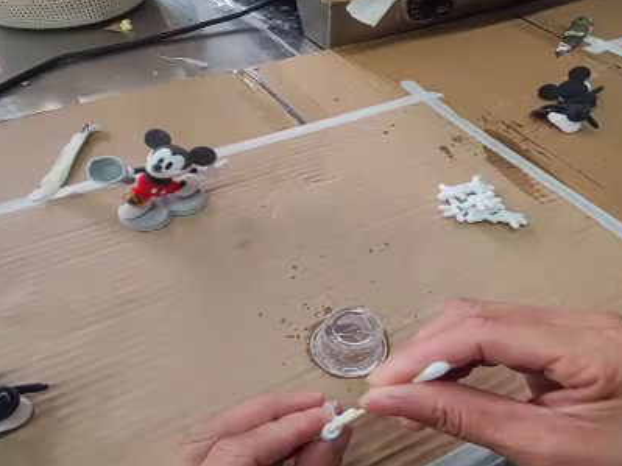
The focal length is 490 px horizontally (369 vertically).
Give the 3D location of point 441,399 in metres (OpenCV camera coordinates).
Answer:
(0.041, 0.068, 0.163)

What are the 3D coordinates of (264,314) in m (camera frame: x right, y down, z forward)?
(-0.025, 0.058, 0.280)

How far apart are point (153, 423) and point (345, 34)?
44.3 centimetres

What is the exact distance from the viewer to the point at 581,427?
152 millimetres

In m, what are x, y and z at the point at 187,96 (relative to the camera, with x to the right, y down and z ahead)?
(-0.106, -0.157, 0.405)

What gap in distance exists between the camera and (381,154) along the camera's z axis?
356mm

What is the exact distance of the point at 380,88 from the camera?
412 millimetres

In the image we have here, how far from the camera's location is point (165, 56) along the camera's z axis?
455 mm

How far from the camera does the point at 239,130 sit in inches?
14.90

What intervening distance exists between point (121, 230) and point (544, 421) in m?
0.259

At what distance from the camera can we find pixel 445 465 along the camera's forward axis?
236 millimetres

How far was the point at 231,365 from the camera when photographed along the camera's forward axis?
0.263 metres

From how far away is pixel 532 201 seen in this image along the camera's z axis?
0.327 meters

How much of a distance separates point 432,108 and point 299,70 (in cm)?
13.5

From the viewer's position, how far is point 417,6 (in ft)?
1.452
